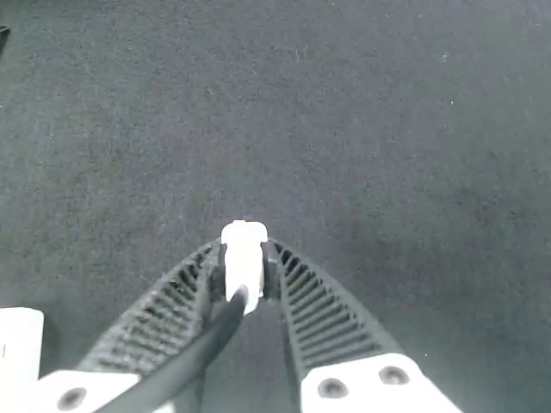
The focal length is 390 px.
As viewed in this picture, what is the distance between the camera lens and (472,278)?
0.211 meters

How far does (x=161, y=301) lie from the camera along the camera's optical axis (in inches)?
3.86

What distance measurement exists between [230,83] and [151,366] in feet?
0.657

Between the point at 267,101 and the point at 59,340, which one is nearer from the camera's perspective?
the point at 59,340

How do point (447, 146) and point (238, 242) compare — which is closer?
point (238, 242)

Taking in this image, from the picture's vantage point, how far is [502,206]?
0.224 metres

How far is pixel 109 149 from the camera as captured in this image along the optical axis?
0.760ft

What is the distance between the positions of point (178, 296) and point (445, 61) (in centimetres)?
23.9

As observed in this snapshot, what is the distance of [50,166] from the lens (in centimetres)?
22.7

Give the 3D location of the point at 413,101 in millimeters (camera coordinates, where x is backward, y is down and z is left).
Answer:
(-246, -62, -90)

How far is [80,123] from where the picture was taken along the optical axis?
23.7 centimetres

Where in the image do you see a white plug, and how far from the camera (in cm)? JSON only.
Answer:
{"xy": [244, 246], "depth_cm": 12.2}

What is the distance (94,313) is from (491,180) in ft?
0.759

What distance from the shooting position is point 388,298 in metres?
0.206

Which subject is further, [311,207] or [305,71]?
[305,71]

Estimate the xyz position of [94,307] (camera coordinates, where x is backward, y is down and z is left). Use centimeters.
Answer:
(-20.2, 5.5, 9.1)

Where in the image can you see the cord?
(186, 360)

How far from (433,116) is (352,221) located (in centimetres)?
8.7

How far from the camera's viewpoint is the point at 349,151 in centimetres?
23.4
